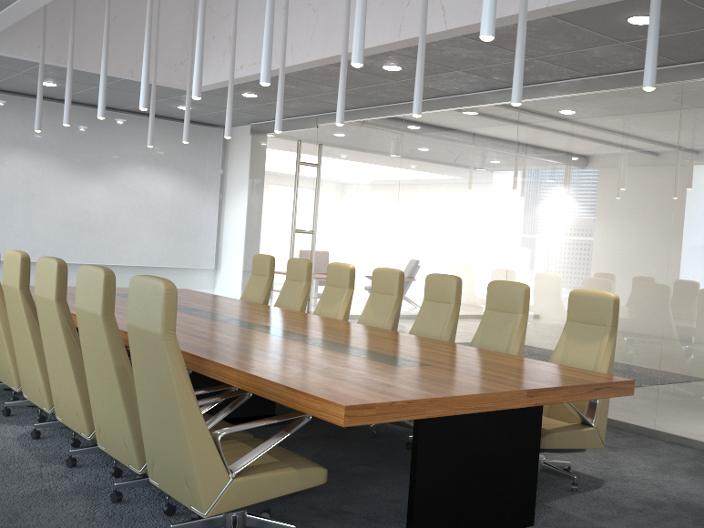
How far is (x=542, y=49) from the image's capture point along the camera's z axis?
7263 mm

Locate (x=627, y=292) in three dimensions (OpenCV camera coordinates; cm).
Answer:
(269, 28, 778)

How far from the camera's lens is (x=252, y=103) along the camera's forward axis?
11.6 m

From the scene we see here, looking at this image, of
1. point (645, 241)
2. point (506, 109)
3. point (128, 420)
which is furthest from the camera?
point (506, 109)

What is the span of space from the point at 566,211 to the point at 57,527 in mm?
5888

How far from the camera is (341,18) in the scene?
8.06 m

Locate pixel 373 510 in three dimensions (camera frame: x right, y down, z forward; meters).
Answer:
(0.14, 1.52, 4.98)

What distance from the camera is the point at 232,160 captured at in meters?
14.3

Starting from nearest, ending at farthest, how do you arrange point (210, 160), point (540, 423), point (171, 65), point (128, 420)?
point (128, 420) < point (540, 423) < point (171, 65) < point (210, 160)

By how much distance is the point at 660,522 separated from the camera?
507cm

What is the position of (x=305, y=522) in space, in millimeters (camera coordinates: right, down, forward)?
(-269, 1499, 4705)

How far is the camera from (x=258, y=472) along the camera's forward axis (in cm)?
410

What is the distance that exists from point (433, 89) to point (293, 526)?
21.0ft

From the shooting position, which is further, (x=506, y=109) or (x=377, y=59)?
(x=506, y=109)

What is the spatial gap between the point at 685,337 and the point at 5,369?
19.3 ft

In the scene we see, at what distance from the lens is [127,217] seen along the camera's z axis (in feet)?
44.0

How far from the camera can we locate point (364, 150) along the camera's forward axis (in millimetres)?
11240

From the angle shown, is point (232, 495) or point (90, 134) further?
point (90, 134)

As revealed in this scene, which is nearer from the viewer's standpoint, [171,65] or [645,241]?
[645,241]

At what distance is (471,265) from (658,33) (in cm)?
518

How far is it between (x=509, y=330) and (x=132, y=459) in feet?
10.8

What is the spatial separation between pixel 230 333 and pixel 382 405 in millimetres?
2458

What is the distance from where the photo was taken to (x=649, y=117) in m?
7.66
